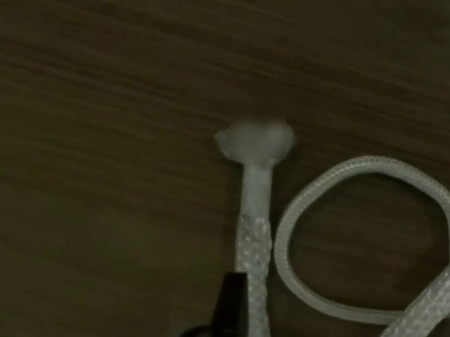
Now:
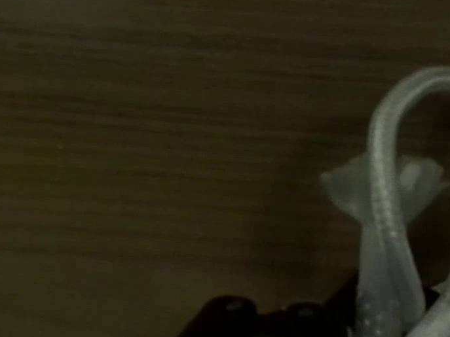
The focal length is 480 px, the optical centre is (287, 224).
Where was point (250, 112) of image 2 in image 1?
[200, 93]
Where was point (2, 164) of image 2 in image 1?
out of view
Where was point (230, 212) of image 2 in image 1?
[170, 174]
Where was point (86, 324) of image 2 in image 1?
[29, 246]
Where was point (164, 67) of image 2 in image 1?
[131, 40]
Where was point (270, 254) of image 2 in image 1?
[198, 213]
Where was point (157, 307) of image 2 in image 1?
[94, 242]
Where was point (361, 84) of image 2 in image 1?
[295, 89]
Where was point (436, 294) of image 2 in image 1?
on the gripper
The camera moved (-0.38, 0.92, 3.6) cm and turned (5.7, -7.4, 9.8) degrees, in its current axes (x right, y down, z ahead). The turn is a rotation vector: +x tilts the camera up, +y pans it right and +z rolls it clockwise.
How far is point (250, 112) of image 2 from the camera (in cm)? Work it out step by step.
In image 1: (200, 93)
Lens distortion: small
Corrected for the turn = (200, 93) rotated by (-5.7, 7.4, -9.8) degrees = (248, 156)
Disparity in y = 156 - 112 = 44 px
Pixels from centre = 156 - 224 = -68 px
Depth = (focal length * move down - pixels from centre * move ahead) / disparity = (480 * 0.92 - (-68) * 3.6) / 44 = (441.6 - (-244.8)) / 44 = 686.4 / 44 = 15.6 cm
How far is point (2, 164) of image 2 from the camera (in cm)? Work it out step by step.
In image 1: out of view, so can't triangulate
Depth ~ 16.4 cm
